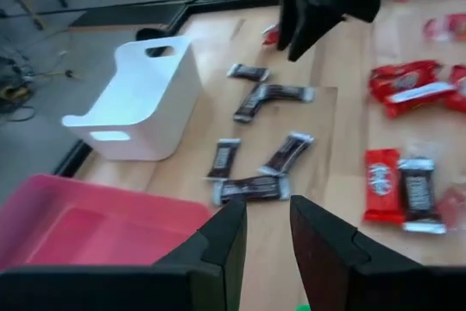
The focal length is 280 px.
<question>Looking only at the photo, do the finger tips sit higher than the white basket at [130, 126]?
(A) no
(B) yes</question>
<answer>A</answer>
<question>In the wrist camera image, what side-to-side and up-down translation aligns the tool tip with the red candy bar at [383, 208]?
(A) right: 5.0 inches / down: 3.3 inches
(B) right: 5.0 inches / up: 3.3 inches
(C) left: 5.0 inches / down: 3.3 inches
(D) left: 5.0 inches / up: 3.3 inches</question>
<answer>A</answer>
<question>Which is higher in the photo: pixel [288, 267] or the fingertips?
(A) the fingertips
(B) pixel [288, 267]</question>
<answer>A</answer>
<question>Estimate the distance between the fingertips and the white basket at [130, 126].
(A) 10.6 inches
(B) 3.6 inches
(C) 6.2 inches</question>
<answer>A</answer>
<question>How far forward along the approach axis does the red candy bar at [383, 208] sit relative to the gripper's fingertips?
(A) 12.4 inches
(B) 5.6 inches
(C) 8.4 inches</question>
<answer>B</answer>
